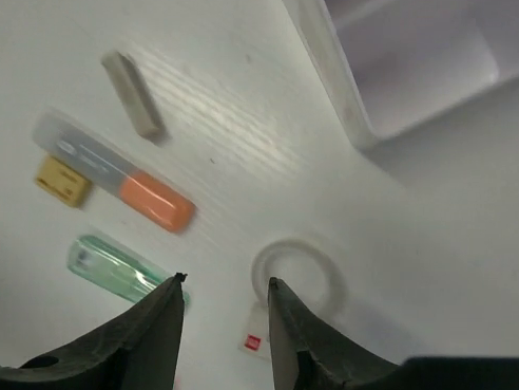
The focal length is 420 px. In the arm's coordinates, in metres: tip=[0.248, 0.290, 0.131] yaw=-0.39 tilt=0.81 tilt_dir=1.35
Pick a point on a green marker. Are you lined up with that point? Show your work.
Green marker: pixel (120, 270)
Spot straight below the gripper: (265, 251)
Offset right in the image ≈ -0.093 m
Offset up in the image ≈ -0.012 m
Image right, in the arm's axes = (cos(yaw), sin(yaw)) = (cos(-0.39), sin(-0.39)) = (0.925, -0.380)
Image up, in the arm's axes = (-sin(yaw), cos(yaw)) = (0.380, 0.925)
Move = offset right × image right + offset up × image up = -0.093 × (0.925, -0.380) + (-0.012) × (0.380, 0.925) = (-0.091, 0.024) m
Target = tip + move = (0.248, 0.290) + (-0.091, 0.024) = (0.157, 0.314) m
Length of the move = √((-0.091)² + 0.024²) = 0.094 m
Lined up (within 0.02 m)? 0.094 ≥ 0.02, so no
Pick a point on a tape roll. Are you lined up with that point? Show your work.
Tape roll: pixel (300, 275)
Spot straight below the gripper: (265, 251)
Offset right in the image ≈ 0.022 m
Offset up in the image ≈ -0.015 m
Image right, in the arm's axes = (cos(yaw), sin(yaw)) = (cos(-0.39), sin(-0.39)) = (0.925, -0.380)
Image up, in the arm's axes = (-sin(yaw), cos(yaw)) = (0.380, 0.925)
Move = offset right × image right + offset up × image up = 0.022 × (0.925, -0.380) + (-0.015) × (0.380, 0.925) = (0.015, -0.022) m
Target = tip + move = (0.248, 0.290) + (0.015, -0.022) = (0.263, 0.268) m
Length of the move = √(0.015² + (-0.022)²) = 0.027 m
Lined up (within 0.02 m)? 0.027 ≥ 0.02, so no
